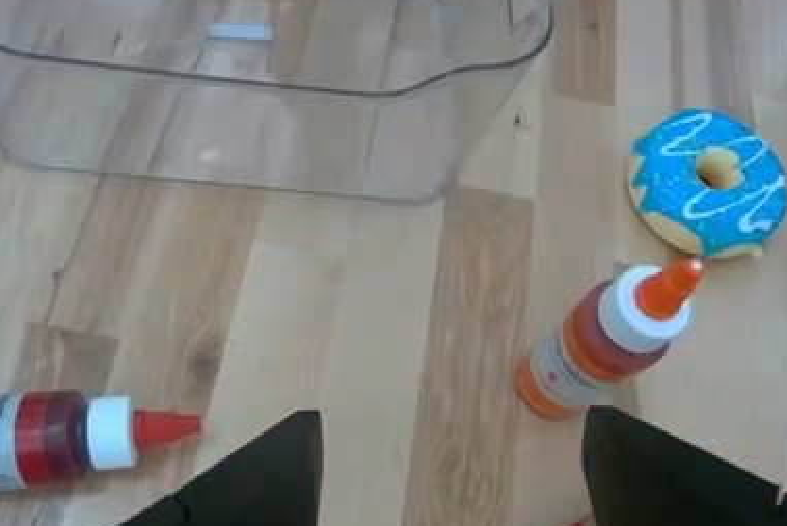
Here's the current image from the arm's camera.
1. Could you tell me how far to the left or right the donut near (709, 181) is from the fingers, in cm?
15.3 centimetres to the right
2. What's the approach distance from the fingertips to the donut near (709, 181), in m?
0.265 metres
